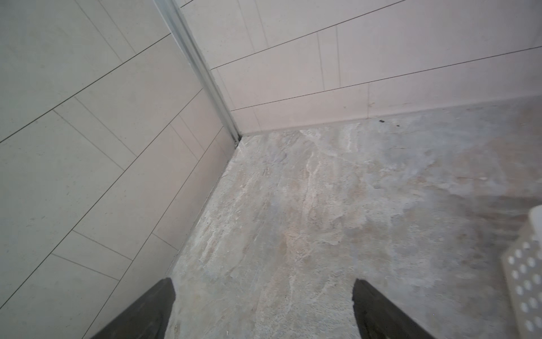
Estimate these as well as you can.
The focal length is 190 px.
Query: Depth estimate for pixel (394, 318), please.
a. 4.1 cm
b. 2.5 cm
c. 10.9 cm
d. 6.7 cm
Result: d. 6.7 cm
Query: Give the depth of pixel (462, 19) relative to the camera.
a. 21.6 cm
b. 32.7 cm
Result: b. 32.7 cm
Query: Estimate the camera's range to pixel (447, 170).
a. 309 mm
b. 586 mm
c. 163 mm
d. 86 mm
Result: a. 309 mm
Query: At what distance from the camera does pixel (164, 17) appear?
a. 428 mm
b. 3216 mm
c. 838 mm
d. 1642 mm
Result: a. 428 mm
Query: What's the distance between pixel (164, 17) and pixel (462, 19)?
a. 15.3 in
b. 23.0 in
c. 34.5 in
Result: b. 23.0 in
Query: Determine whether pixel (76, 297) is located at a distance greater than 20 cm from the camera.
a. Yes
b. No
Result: a. Yes
